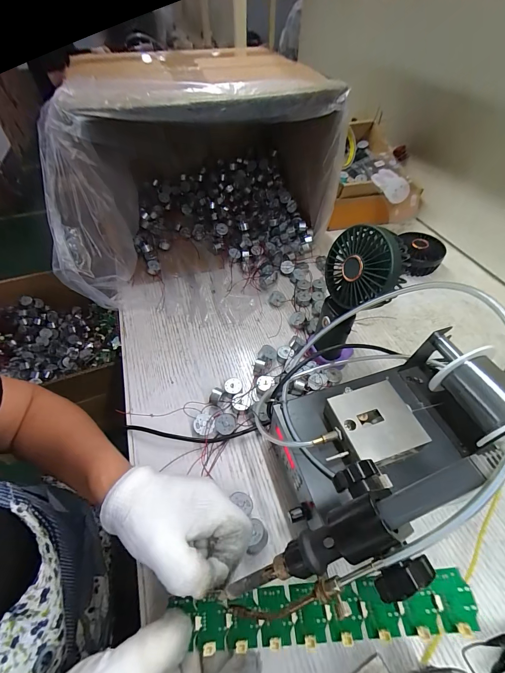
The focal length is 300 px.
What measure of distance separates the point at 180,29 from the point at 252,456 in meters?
1.26

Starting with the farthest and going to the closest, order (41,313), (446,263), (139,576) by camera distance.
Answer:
(41,313)
(446,263)
(139,576)

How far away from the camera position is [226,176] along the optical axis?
59.3cm

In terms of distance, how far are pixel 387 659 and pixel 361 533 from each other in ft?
0.54

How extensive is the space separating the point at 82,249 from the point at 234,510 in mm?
370

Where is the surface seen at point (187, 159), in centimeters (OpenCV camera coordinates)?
(-12.4, -33.9, 57.7)

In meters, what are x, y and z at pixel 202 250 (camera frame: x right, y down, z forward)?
(-0.092, -0.158, 0.550)

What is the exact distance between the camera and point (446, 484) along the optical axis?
0.494 feet

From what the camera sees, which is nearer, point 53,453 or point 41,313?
point 53,453

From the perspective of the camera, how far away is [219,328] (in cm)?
45.4

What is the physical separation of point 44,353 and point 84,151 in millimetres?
444

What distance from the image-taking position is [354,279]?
315 millimetres

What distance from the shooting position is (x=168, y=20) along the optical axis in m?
1.04

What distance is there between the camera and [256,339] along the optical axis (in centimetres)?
44.4

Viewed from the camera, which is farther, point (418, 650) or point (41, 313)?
point (41, 313)

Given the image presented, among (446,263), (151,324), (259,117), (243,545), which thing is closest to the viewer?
(243,545)

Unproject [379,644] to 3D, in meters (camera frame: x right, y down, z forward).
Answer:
(0.100, 0.243, 0.238)

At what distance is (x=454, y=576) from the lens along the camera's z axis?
186 mm

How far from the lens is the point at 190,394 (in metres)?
0.39

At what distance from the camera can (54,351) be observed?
637 mm

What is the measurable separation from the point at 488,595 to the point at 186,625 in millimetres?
253

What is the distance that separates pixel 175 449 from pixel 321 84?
18.66 inches

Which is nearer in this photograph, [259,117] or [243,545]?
[243,545]
